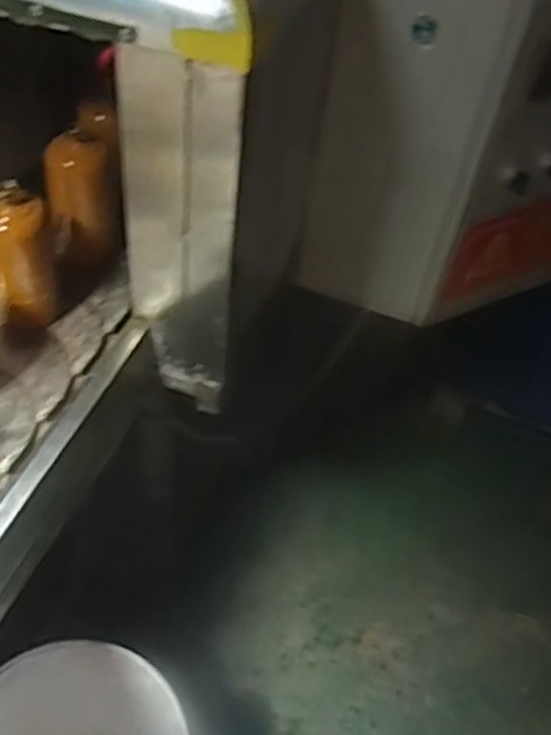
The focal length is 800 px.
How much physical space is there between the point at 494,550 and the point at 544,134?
0.853 meters

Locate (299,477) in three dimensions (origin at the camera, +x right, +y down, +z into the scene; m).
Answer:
(0.046, 0.221, 1.610)

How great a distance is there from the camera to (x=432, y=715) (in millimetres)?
1354

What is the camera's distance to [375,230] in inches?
42.29

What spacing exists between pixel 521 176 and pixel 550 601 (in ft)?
2.733

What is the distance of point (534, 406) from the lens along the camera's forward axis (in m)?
1.606

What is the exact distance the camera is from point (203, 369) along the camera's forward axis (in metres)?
0.987

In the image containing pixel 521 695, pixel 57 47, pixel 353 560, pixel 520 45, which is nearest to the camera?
pixel 520 45

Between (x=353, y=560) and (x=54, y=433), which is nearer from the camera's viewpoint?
(x=54, y=433)

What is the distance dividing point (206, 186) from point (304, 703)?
938mm

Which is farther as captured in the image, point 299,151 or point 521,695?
point 521,695

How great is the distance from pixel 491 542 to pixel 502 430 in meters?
0.221

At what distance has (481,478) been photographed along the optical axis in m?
1.600

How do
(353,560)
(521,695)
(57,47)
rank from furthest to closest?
(353,560) → (521,695) → (57,47)

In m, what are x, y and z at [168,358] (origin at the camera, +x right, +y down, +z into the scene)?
(-0.137, -0.012, 1.010)

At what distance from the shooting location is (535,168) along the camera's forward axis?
100.7 cm

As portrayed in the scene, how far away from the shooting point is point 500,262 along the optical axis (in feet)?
3.788

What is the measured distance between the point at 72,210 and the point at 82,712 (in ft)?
2.571

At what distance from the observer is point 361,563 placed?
157.3 cm

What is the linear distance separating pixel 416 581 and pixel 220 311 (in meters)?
0.871

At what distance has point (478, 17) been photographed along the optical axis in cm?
85.1

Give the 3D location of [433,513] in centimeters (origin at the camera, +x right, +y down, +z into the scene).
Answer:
(30.7, 28.7, 159.3)

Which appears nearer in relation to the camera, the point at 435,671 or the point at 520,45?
the point at 520,45
